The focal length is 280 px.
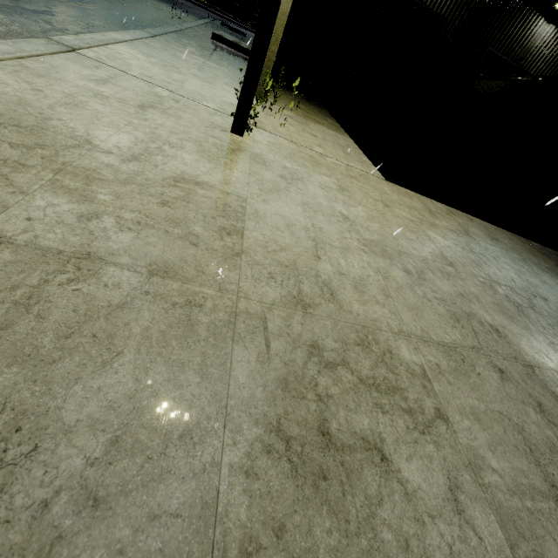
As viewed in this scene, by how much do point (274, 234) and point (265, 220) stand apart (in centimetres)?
20

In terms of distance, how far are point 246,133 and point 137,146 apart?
6.23ft

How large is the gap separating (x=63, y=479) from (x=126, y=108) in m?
3.40

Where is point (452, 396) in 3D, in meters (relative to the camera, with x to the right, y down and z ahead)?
(1.05, 0.71, 1.69)

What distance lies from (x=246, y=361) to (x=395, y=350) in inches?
40.2

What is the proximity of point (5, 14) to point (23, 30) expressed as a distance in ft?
2.33

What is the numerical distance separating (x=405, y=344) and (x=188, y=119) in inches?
138

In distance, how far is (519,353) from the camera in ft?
7.79

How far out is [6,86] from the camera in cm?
237

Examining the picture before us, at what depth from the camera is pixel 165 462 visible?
944 millimetres

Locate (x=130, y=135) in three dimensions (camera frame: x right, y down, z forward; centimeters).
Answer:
(-137, -132, 257)

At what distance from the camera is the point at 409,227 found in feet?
12.1

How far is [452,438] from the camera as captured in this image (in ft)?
4.82

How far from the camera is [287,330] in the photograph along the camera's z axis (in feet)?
5.18

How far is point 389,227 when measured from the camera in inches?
134

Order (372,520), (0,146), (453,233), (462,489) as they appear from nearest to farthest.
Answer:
(372,520), (462,489), (0,146), (453,233)

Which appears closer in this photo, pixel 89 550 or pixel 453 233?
pixel 89 550

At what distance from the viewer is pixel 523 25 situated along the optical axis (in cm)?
1022

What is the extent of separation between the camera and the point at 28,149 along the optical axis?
1.87 meters

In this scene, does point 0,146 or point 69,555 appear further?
point 0,146

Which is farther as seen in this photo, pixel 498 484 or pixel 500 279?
pixel 500 279

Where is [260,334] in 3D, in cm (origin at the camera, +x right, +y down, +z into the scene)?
(-10, 29, 149)

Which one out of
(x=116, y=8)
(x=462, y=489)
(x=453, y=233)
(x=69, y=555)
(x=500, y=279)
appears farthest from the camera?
(x=116, y=8)
